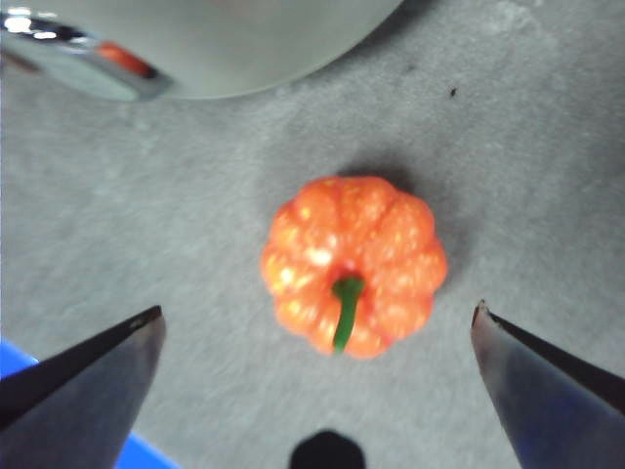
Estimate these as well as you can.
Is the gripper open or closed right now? It's open.
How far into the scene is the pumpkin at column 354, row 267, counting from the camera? Roughly 18.2 cm from the viewpoint.
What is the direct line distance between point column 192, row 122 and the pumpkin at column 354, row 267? I'd say 13.0 cm.
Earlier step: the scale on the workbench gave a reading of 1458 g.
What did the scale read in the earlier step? The scale read 1458 g.
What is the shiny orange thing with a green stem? A small toy or decorative pumpkin.
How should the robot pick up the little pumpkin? Grip it gently around its rounded sides, and avoid pulling on the stem.
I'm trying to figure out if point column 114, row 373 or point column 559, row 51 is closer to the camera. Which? The closer one is point column 114, row 373.
